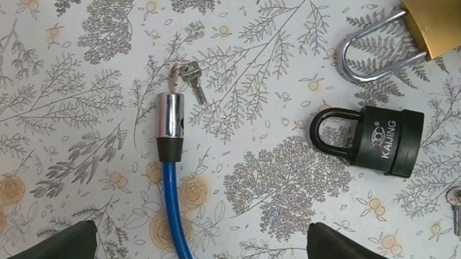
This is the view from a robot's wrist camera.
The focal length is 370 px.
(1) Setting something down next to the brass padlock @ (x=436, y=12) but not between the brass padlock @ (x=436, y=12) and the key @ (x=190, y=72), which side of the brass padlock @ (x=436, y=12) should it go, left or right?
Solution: Right
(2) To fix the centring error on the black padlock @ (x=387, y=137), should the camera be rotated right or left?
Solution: Right
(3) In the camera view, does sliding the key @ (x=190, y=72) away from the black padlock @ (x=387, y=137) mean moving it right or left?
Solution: Left
